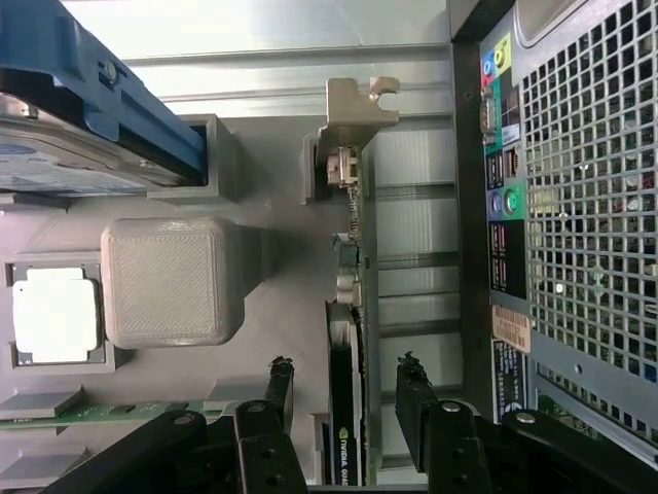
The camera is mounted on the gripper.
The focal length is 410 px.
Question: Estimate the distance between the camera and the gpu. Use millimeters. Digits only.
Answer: 162

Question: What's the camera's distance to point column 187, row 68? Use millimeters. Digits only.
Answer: 227

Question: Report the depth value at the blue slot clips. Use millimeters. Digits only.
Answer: can't see any blue slot clips

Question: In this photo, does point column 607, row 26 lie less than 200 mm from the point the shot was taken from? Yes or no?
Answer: yes

